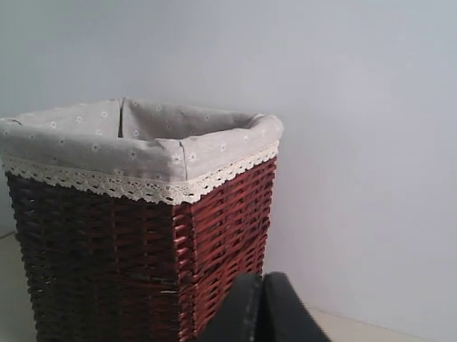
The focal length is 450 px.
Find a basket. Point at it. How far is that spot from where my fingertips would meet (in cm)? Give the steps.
Where the fingertips would meet: pixel (256, 300), depth ≈ 12.0 cm
Basket: pixel (136, 248), depth ≈ 49.4 cm
Ahead = object depth - fingertip depth = 49.4 - 12.0 = 37.4 cm
Right of the fingertips ≈ -13.4 cm
Down from the fingertips ≈ 4.1 cm
Distance = √(ahead² + right² + down²) = √(37.4² + (-13.4)² + 4.1²) = 39.9 cm
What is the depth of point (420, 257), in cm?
68.2
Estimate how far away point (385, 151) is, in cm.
64.6
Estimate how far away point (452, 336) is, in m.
0.706
